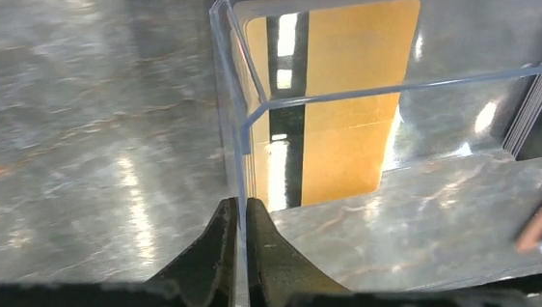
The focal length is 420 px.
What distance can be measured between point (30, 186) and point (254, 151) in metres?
0.09

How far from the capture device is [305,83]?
0.15 meters

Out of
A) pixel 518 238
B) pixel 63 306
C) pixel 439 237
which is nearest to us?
pixel 63 306

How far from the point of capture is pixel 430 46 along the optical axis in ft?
0.53

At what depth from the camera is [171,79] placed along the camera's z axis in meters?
0.14

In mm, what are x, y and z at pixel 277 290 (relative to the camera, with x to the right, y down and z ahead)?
(1, 24, 73)

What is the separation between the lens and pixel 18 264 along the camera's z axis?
18.7cm

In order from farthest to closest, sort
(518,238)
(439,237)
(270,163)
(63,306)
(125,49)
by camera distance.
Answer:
(518,238), (439,237), (270,163), (125,49), (63,306)

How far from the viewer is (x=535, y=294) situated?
0.36 metres

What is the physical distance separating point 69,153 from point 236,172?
2.63 inches

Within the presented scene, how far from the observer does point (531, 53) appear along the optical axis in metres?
0.17

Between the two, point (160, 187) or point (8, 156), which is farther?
point (160, 187)

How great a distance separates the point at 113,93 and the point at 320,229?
0.429 ft

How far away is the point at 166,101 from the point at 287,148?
50 millimetres

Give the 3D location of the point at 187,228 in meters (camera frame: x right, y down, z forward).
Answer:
(-0.040, 0.036, 0.198)

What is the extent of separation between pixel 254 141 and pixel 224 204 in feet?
0.12

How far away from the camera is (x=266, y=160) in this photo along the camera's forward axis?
16.8 cm

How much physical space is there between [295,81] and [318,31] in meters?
0.02

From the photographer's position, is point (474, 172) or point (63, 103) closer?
point (63, 103)

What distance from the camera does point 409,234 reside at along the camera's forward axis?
0.814ft

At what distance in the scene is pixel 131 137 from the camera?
156mm

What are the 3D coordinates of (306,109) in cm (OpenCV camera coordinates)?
(1.3, -1.6, 15.6)

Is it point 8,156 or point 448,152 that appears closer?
point 8,156
